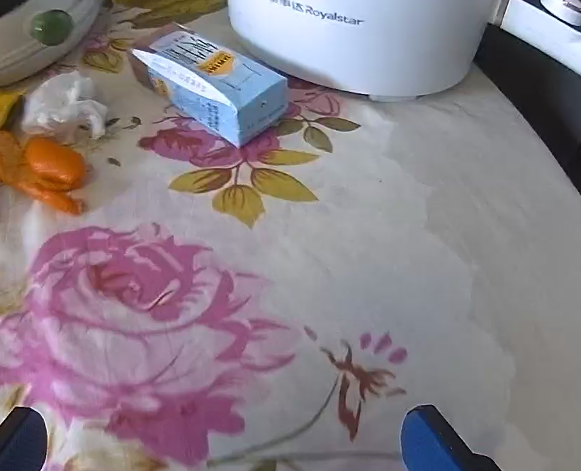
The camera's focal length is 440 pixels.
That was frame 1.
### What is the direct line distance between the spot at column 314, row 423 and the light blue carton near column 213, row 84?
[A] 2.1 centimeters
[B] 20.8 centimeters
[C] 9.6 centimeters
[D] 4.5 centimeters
B

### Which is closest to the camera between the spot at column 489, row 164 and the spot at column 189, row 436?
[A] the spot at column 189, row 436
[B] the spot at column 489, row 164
A

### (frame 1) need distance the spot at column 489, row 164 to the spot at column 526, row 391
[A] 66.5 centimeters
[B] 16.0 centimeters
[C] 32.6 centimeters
B

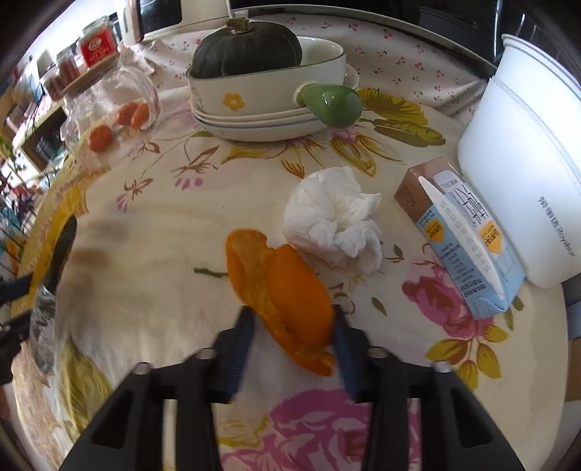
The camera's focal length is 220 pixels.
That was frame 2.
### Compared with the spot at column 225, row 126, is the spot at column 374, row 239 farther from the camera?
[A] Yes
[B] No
B

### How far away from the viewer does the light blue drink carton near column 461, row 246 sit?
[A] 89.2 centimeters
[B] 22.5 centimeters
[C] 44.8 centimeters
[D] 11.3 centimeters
D

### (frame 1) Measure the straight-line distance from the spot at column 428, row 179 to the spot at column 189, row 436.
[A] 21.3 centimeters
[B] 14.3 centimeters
A

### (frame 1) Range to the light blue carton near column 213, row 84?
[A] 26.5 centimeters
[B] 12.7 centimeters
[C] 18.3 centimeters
A

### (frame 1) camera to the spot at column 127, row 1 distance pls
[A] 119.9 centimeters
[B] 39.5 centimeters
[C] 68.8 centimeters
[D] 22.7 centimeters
B

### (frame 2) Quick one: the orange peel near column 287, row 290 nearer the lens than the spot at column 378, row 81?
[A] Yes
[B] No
A

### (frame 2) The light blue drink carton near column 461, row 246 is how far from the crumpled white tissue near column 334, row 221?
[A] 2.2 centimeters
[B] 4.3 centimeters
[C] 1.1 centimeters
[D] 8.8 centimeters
D

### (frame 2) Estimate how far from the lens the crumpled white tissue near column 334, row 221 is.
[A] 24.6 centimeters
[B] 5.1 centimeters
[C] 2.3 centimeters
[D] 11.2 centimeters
D

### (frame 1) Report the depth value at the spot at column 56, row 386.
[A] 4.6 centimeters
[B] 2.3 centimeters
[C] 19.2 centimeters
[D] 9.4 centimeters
C

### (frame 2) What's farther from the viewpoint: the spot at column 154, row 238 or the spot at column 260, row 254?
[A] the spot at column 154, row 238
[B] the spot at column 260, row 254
A

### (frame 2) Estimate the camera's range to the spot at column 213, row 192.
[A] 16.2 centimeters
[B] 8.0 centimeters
A

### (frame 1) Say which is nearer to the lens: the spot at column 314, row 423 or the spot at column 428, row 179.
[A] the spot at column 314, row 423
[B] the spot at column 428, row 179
A

